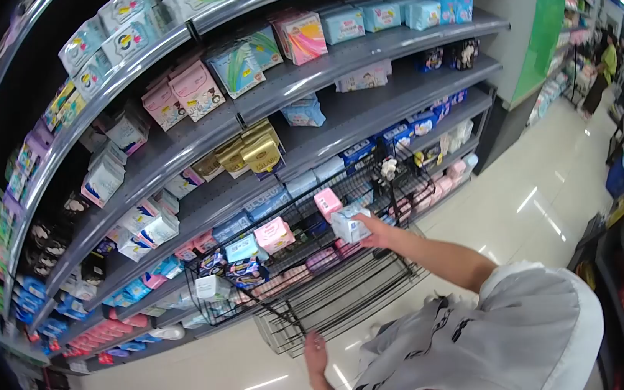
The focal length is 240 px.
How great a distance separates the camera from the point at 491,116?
117.4 cm

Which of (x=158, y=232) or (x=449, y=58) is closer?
(x=158, y=232)

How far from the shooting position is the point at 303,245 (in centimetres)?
115.0

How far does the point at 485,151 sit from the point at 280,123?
59.28 inches

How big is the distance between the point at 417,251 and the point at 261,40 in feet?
2.055

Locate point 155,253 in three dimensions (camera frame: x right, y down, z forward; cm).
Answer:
(-55.8, 20.6, 68.8)

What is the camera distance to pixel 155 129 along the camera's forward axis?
2.020 ft

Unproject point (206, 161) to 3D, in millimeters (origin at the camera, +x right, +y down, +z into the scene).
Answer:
(-336, -105, 688)

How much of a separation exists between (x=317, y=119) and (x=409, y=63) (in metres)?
0.485

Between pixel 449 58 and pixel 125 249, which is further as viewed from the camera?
pixel 449 58

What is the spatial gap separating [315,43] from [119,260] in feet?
3.083

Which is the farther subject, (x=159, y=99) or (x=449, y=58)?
(x=449, y=58)

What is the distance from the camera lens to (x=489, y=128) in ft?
3.945

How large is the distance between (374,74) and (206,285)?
0.946m

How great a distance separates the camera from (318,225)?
106.9cm

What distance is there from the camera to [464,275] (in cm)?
36.1

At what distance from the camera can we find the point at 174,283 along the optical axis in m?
0.918

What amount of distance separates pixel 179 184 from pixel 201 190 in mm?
81

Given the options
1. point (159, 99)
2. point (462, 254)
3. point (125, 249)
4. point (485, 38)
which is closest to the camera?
point (462, 254)

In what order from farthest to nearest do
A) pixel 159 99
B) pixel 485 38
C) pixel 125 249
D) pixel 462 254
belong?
pixel 485 38 > pixel 125 249 > pixel 159 99 > pixel 462 254

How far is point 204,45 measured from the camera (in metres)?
0.536

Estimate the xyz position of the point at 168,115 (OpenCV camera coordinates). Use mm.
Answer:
(-396, -215, 535)

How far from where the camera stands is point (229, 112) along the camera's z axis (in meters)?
0.493
